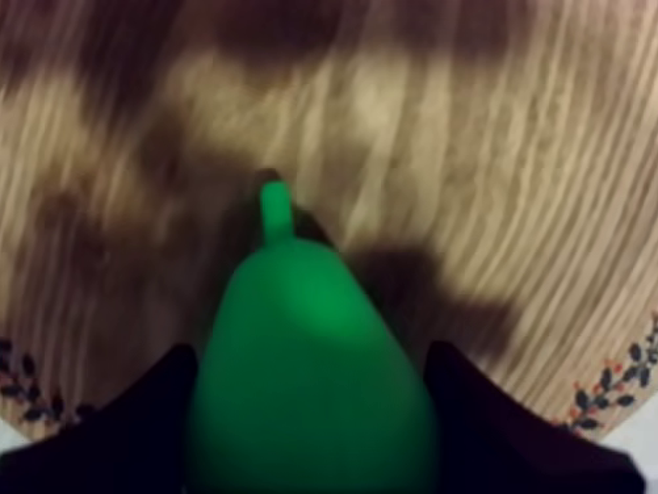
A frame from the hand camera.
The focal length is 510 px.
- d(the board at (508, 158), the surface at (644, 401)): 103 mm
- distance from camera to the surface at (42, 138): 117 mm
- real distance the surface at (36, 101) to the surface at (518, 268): 139 mm
